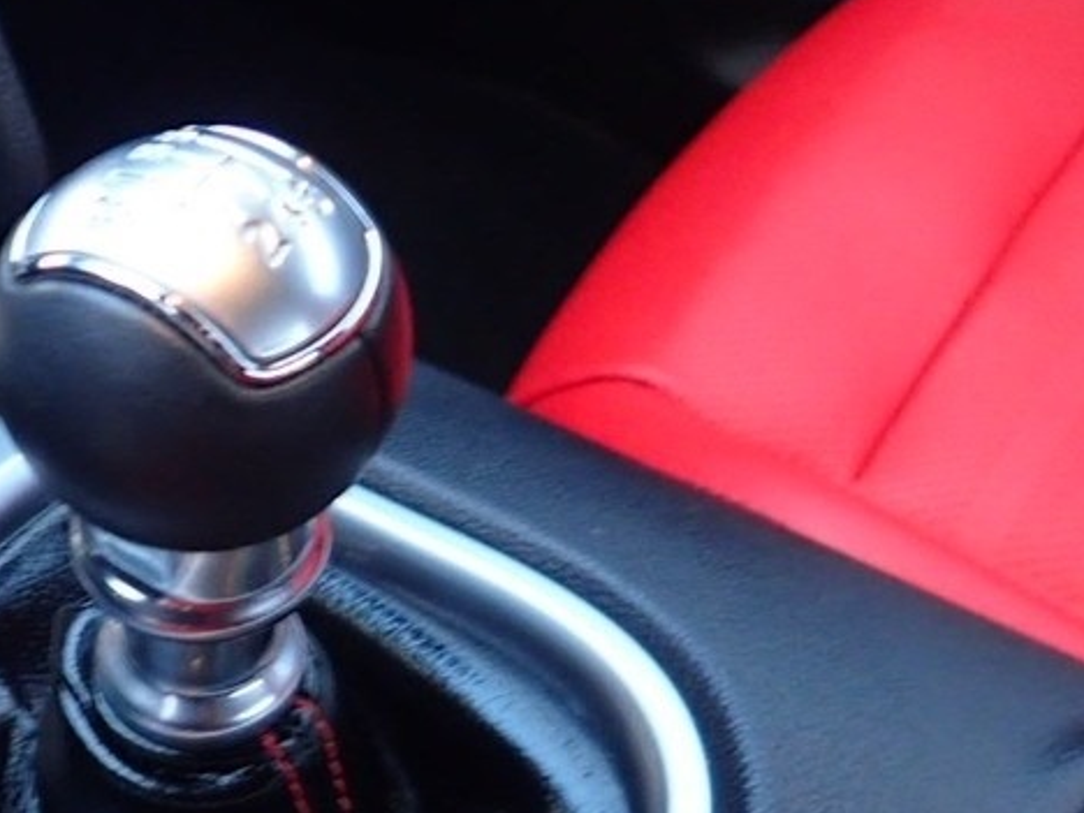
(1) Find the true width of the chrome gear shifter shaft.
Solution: ~5.1 centimetres
